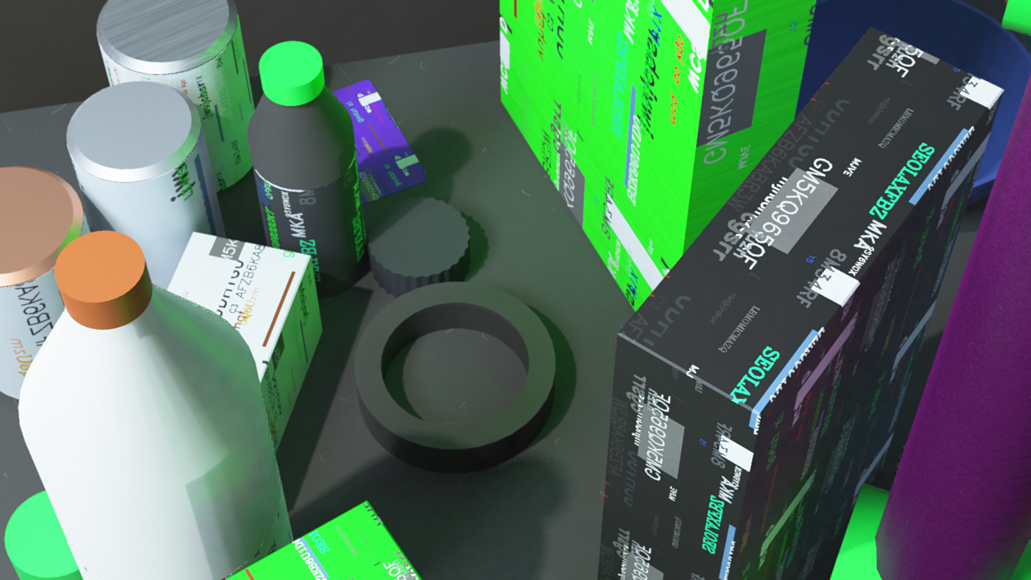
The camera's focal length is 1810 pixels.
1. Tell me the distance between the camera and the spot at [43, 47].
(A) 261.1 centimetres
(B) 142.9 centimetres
B
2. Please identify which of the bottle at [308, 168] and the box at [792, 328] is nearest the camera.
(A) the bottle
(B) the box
B
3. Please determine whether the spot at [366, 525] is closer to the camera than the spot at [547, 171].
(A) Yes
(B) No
A
